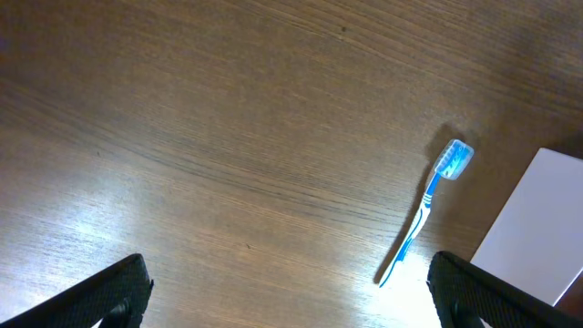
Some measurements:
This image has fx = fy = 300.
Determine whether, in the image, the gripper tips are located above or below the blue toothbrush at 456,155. Below.
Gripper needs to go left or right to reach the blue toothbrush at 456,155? right
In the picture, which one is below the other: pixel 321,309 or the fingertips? Pixel 321,309.
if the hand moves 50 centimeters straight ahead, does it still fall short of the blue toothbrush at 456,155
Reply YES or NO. NO.
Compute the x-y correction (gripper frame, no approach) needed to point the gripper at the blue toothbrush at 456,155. Right by 15.5 centimeters; down by 4.1 centimeters.
